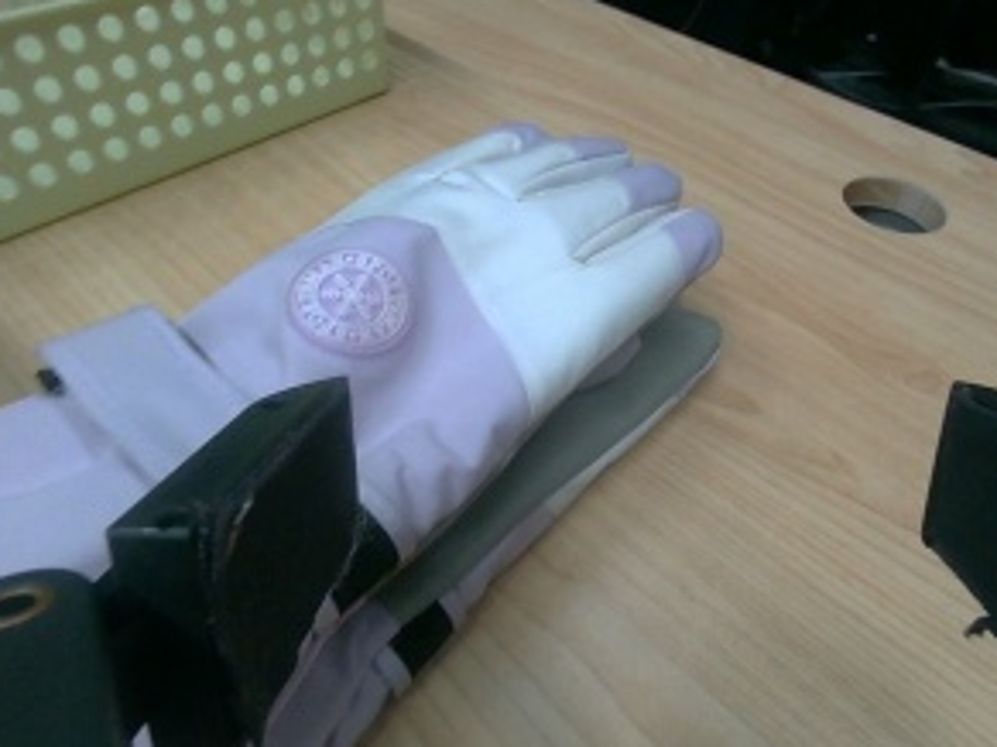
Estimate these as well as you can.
### If the photo were mistakenly rotated 180 degrees and then flipped top-to-bottom, which side of centre would the round embossed badge be on, right or left?
Right

### On which side should I place a label so it stays clear of the round embossed badge, right or left?
Right

